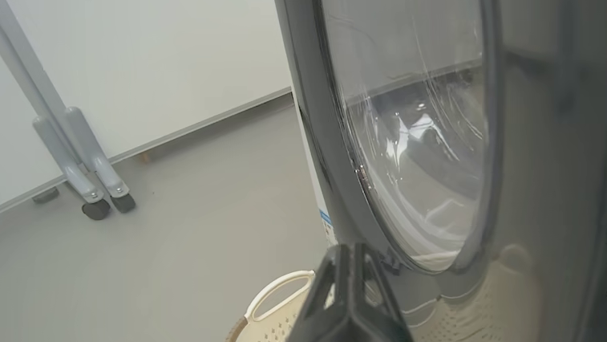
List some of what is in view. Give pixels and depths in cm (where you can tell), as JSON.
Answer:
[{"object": "glass", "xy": [417, 117]}, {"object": "basket", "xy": [265, 333], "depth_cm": 54.9}]

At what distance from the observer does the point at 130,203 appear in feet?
3.619

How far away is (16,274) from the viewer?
36.84 inches

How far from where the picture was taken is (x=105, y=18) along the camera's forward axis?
1108mm

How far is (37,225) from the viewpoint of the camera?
1100 mm

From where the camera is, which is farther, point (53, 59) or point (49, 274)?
point (53, 59)

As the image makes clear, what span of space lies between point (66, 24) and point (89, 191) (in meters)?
0.417

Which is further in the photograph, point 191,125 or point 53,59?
point 191,125

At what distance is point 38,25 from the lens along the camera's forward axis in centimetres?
103.8

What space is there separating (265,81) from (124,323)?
3.078 feet

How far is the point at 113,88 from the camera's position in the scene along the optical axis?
1.175 metres

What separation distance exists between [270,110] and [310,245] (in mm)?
787

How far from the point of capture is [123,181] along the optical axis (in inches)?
48.62

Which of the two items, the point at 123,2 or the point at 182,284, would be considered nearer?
the point at 182,284

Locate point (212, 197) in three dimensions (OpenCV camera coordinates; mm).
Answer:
(-236, 70, 1078)

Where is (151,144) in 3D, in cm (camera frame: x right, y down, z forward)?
(-46.3, -7.7, 130.3)

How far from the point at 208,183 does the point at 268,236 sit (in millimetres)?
323

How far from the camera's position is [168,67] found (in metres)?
1.242
